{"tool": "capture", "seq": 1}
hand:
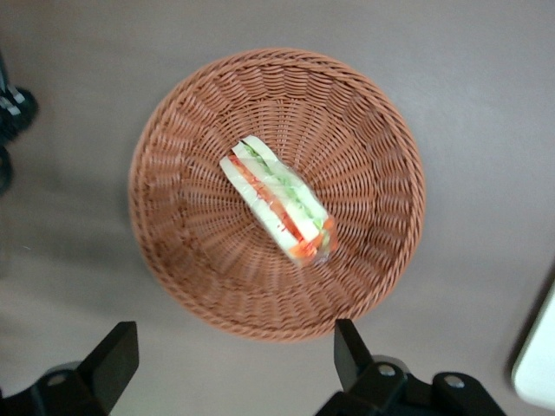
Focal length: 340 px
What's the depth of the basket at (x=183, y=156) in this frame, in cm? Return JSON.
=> {"estimate_cm": 36.3}
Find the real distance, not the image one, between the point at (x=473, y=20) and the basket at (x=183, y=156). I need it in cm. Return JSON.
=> {"estimate_cm": 33.5}
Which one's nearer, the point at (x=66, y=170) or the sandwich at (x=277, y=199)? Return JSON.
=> {"estimate": "sandwich at (x=277, y=199)"}
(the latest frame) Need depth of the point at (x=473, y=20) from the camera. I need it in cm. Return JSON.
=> {"estimate_cm": 34.5}
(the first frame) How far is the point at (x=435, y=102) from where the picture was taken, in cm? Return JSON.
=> {"estimate_cm": 36.2}
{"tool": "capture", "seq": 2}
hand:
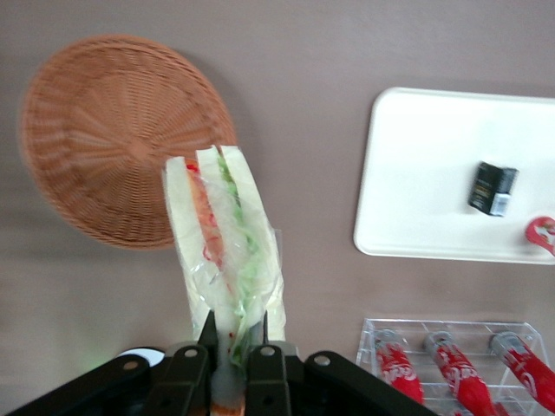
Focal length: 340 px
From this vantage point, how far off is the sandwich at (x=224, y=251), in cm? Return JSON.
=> {"estimate_cm": 14.9}
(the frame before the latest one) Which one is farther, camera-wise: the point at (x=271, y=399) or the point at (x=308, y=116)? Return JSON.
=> {"estimate": "point at (x=271, y=399)"}
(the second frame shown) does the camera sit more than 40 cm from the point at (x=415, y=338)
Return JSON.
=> {"estimate": true}
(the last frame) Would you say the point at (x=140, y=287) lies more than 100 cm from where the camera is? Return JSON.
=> {"estimate": false}
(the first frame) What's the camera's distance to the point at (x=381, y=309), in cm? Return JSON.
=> {"estimate_cm": 41.1}
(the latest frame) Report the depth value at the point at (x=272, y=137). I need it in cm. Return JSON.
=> {"estimate_cm": 51.0}
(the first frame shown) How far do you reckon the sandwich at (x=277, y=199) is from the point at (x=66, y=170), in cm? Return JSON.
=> {"estimate_cm": 26.7}
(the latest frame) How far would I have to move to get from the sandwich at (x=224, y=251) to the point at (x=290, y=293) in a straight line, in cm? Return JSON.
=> {"estimate_cm": 47.4}
